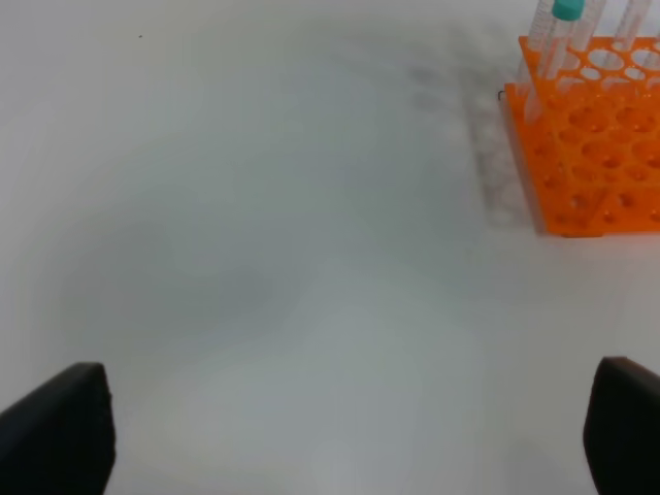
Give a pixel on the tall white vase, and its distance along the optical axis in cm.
I can't spot any tall white vase.
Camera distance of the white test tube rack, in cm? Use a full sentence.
I can't tell, because I don't see any white test tube rack.
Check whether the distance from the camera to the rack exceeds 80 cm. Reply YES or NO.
NO
